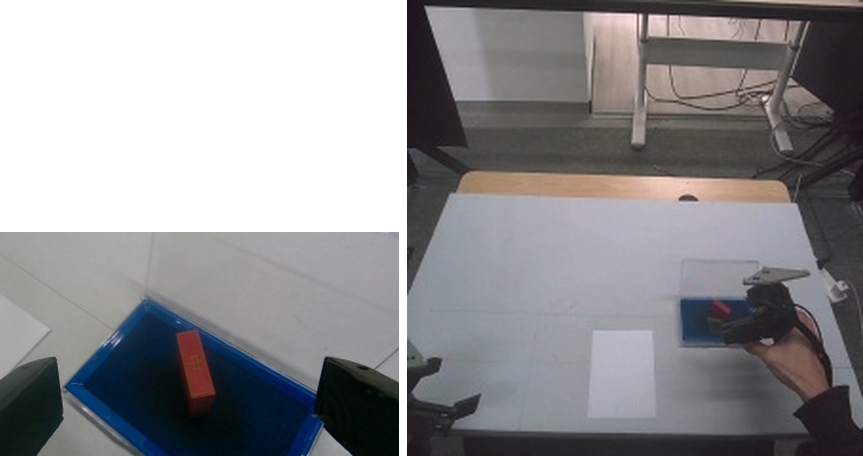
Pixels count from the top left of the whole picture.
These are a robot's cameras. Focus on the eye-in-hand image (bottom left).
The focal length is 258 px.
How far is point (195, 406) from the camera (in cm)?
12.1
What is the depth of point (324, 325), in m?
0.180
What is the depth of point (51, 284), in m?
0.219
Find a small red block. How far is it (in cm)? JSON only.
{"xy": [195, 371], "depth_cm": 11.2}
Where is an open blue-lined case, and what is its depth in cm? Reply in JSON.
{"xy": [162, 433], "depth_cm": 14.2}
